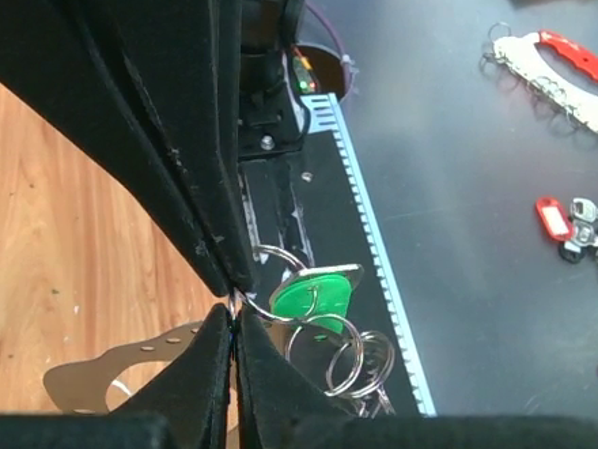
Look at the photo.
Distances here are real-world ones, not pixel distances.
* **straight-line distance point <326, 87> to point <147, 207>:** 21.4 in
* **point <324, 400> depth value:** 3.4 in
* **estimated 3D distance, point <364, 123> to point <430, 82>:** 3.8 in
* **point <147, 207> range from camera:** 4.2 in
